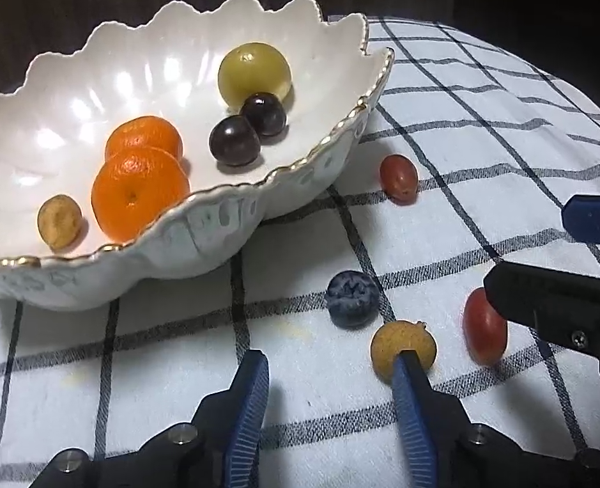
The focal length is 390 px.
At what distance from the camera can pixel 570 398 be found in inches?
4.57

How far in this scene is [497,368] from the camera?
0.13 m

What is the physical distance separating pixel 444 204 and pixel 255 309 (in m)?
0.11

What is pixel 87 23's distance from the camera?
560 mm

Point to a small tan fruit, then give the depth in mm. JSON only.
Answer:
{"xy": [60, 222], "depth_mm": 173}

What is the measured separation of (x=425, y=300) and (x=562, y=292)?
75mm

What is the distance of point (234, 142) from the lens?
0.657 feet

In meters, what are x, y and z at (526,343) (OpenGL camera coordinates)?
(0.091, -0.040, -0.135)

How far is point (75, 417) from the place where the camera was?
131mm

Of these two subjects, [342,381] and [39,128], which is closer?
[342,381]

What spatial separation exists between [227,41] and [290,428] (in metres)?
0.28

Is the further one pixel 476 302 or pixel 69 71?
pixel 69 71

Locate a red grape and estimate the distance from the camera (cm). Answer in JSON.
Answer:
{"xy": [485, 325], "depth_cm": 13.0}

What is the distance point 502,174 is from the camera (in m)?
0.20

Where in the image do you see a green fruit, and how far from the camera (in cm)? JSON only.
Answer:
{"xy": [253, 72], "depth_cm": 22.0}

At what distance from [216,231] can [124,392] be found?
81 millimetres

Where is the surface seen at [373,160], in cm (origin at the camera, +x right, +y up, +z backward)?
(4.1, 4.8, -21.8)

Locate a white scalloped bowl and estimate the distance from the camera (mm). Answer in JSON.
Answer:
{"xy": [15, 158], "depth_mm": 221}

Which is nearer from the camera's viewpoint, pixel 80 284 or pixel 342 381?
pixel 80 284

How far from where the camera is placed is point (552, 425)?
0.11 m

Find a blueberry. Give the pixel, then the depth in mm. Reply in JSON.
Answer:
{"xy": [351, 297], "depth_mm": 146}

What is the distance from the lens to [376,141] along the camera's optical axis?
0.753ft
